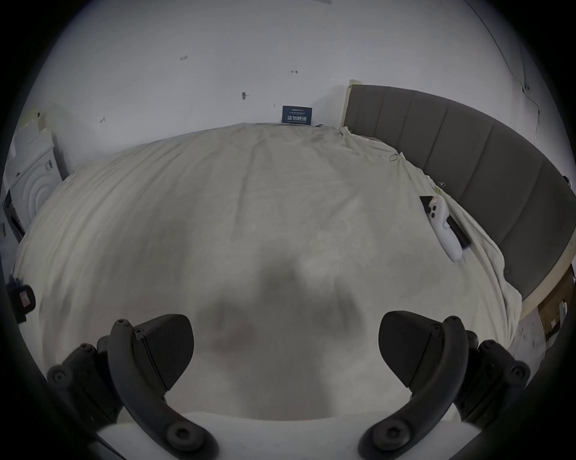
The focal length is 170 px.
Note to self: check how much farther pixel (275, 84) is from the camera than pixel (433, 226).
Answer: ~45.5 cm
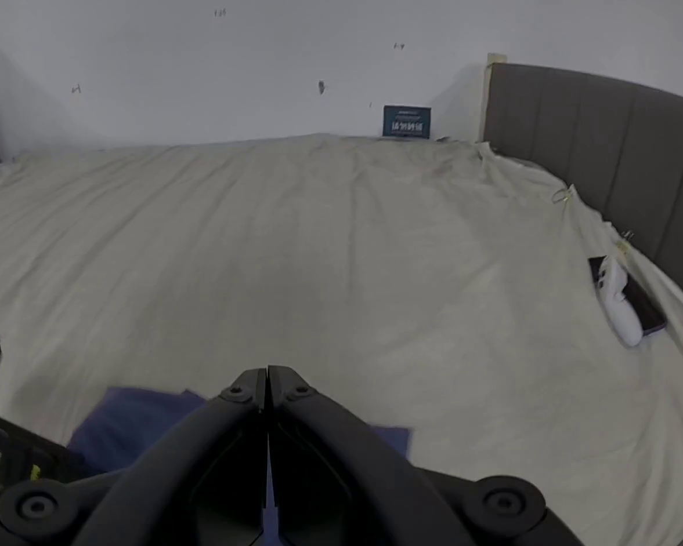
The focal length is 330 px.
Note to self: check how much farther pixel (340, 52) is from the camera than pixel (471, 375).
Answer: ~62.4 cm
